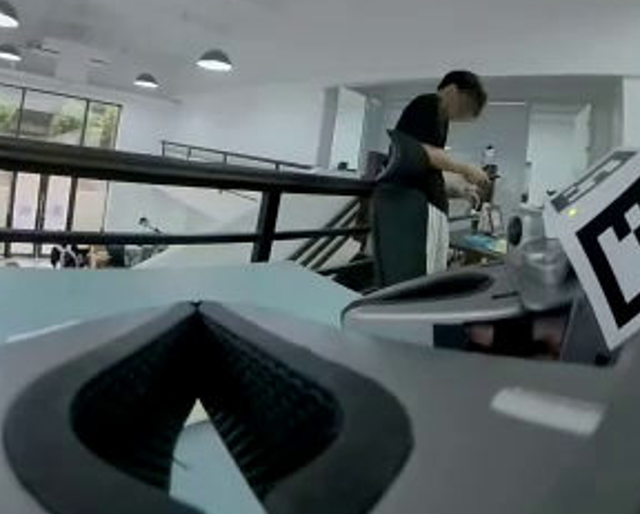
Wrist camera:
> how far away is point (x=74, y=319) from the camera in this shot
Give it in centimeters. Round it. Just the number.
46
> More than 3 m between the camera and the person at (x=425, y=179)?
no
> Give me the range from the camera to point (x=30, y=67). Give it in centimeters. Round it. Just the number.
363
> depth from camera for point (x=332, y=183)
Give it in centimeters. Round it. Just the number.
134
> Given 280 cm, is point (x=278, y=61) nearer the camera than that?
no
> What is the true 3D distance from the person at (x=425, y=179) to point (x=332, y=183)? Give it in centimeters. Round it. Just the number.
37
